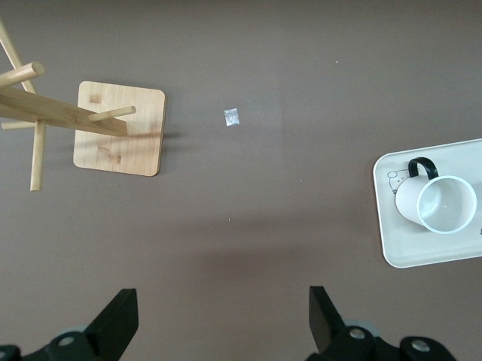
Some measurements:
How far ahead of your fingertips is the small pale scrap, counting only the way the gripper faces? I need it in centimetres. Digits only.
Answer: 38.4
